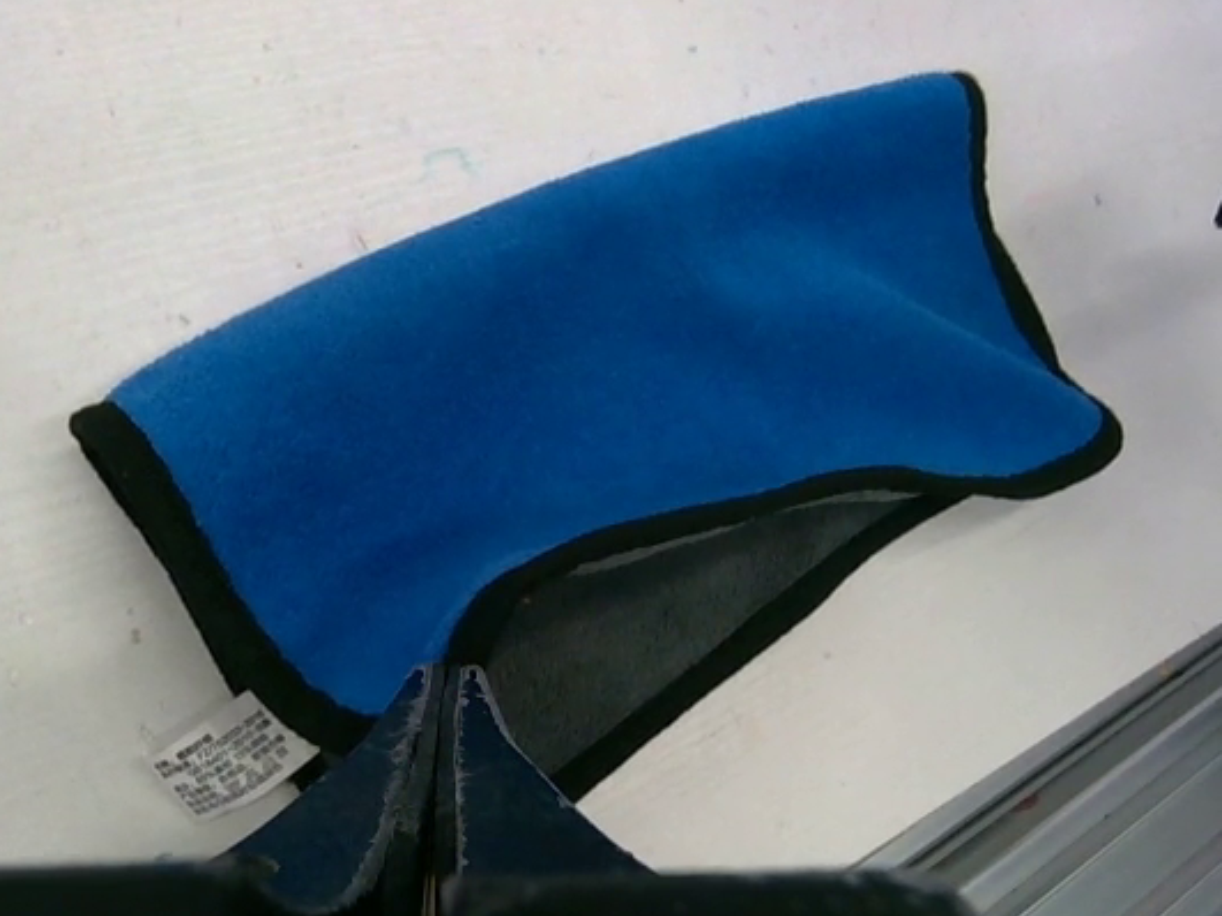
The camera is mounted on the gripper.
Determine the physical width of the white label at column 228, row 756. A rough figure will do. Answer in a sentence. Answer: For the white label at column 228, row 756, the width is 3 centimetres.
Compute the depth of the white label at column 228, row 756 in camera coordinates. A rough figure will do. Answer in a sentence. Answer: From the viewpoint of this photo, the white label at column 228, row 756 is 20 centimetres away.
